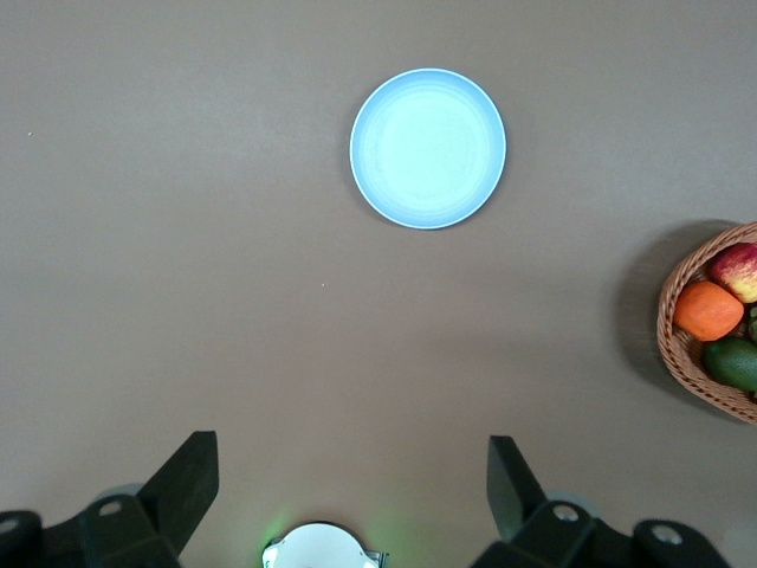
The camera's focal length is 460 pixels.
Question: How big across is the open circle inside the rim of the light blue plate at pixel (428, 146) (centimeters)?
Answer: 18.4 centimeters.

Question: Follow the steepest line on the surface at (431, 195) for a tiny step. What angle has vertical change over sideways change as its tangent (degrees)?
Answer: 3 degrees.

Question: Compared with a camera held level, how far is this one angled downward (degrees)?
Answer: 79 degrees.

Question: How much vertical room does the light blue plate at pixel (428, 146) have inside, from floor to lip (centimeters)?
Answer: 1.4 centimeters.

